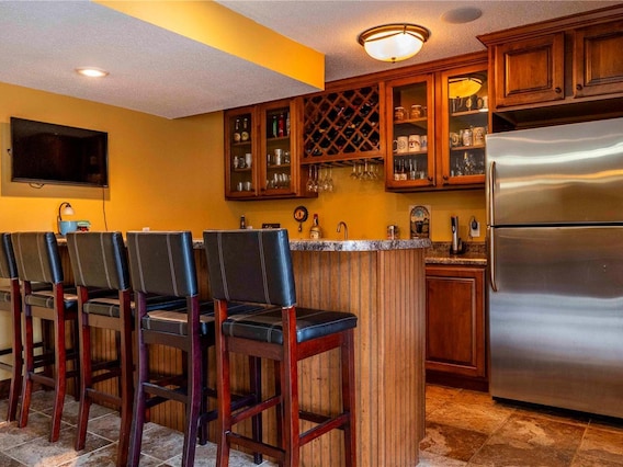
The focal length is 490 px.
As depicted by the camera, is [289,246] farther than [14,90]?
No

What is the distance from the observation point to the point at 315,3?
105 inches

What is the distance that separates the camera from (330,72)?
3.93 m

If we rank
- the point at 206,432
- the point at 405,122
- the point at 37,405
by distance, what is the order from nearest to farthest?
the point at 206,432, the point at 37,405, the point at 405,122

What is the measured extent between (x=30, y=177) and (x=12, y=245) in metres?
0.83

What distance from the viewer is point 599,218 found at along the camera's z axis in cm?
272

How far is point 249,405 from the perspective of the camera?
227 cm

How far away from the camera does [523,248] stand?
2936 millimetres

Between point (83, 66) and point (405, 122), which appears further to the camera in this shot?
point (405, 122)

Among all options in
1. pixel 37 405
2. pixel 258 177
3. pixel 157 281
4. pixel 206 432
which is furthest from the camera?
pixel 258 177

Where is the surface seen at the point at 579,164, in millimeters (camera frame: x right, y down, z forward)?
(1511, -386, 2754)

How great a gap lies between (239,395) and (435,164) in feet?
7.42

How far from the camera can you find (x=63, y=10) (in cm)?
222

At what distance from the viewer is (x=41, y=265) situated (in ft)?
8.59

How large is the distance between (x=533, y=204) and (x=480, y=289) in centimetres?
68

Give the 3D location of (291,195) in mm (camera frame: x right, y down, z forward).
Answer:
(-186, -347, 4456)

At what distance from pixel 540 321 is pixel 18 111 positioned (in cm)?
376

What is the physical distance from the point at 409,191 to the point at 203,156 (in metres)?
2.19

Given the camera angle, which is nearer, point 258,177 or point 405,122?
point 405,122

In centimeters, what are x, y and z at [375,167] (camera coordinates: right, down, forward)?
(55, -57, 421)

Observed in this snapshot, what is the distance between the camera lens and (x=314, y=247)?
187 centimetres

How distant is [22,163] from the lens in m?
3.41

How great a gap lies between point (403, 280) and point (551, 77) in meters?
1.78
